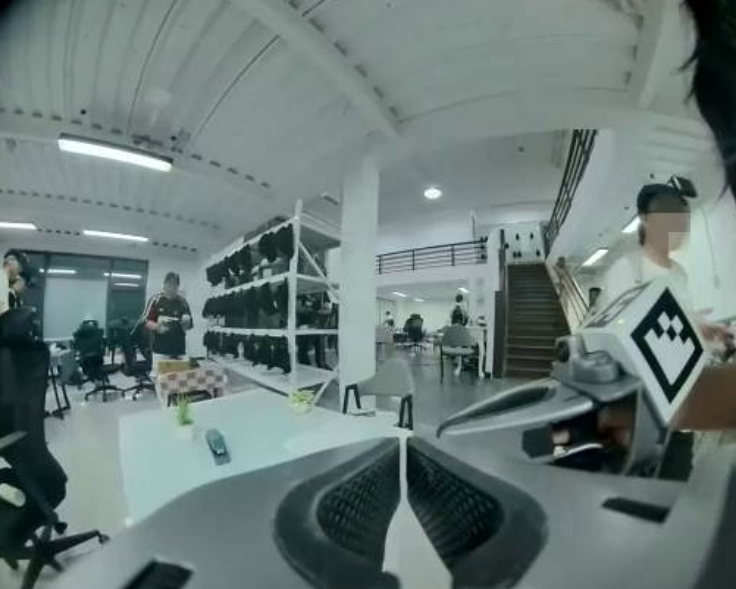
**Give me the depth of pixel [442, 520]. I need it in m.**
0.056 m

**Give me the depth of pixel [600, 362]. I need it in m.**
0.093 m

**Give me the depth of pixel [476, 218]. I need it in m.**
7.452 m

**Give me the depth of pixel [260, 429]. I need it in m.**
0.579 m

**Give me the depth of pixel [442, 514]. I need it in m.**
0.057 m

**Give me the depth of pixel [478, 335]. I need it in m.**
2.952 m

**Pixel [481, 331] — depth? I need it in m.**
2.953 m

